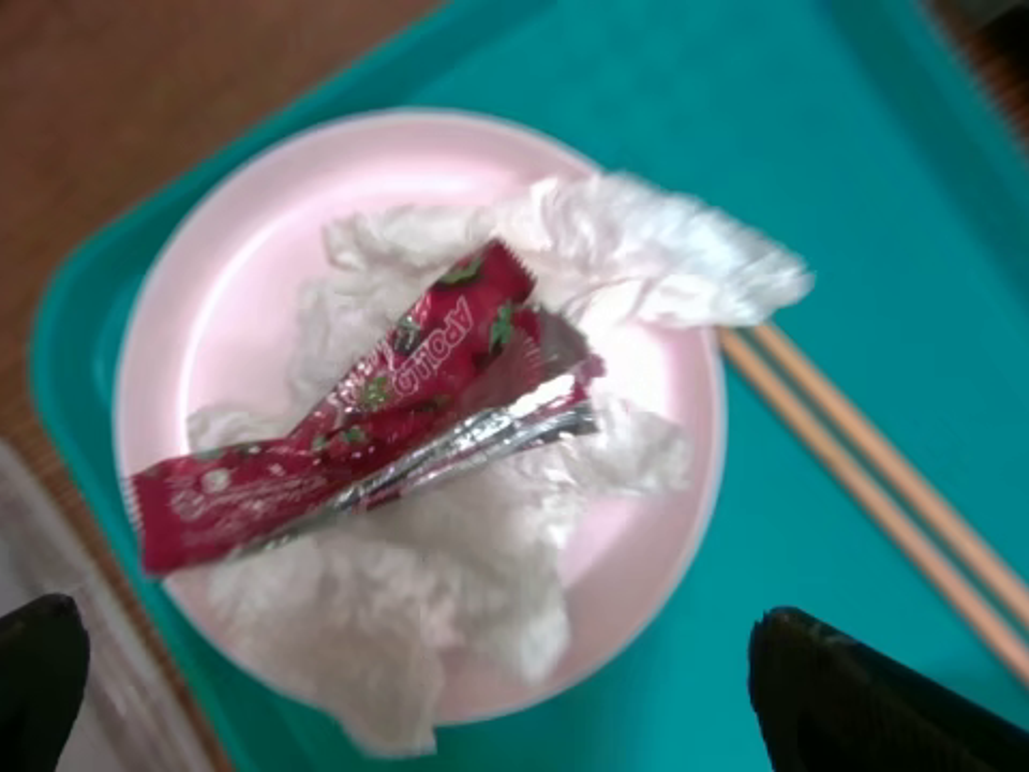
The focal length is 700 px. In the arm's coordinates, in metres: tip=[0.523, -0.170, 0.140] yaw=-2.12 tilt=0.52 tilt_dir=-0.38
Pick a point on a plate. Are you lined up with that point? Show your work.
Plate: at (404, 157)
Spot straight below the gripper: (455, 523)
Offset right in the picture ≈ -0.018 m
Offset up in the picture ≈ 0.118 m
Picture right, in the arm's axes = (cos(yaw), sin(yaw)) = (cos(-2.12), sin(-2.12)) = (-0.522, -0.853)
Picture up, in the arm's axes = (-sin(yaw), cos(yaw)) = (0.853, -0.522)
Move = offset right × picture right + offset up × picture up = -0.018 × (-0.522, -0.853) + 0.118 × (0.853, -0.522) = (0.110, -0.046) m
Target = tip + move = (0.523, -0.170) + (0.110, -0.046) = (0.633, -0.216) m
Length of the move = √(0.110² + (-0.046)²) = 0.119 m
Lined up (within 0.02 m)? 0.119 ≥ 0.02, so no
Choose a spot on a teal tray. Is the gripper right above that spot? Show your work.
Teal tray: at (794, 108)
Spot straight below the gripper: (455, 523)
Offset right in the picture ≈ 0.110 m
Offset up in the picture ≈ 0.135 m
Picture right, in the arm's axes = (cos(yaw), sin(yaw)) = (cos(-2.12), sin(-2.12)) = (-0.522, -0.853)
Picture up, in the arm's axes = (-sin(yaw), cos(yaw)) = (0.853, -0.522)
Move = offset right × picture right + offset up × picture up = 0.110 × (-0.522, -0.853) + 0.135 × (0.853, -0.522) = (0.058, -0.164) m
Target = tip + move = (0.523, -0.170) + (0.058, -0.164) = (0.581, -0.334) m
Length of the move = √(0.058² + (-0.164)²) = 0.174 m
Lined up (within 0.02 m)? 0.174 ≥ 0.02, so no
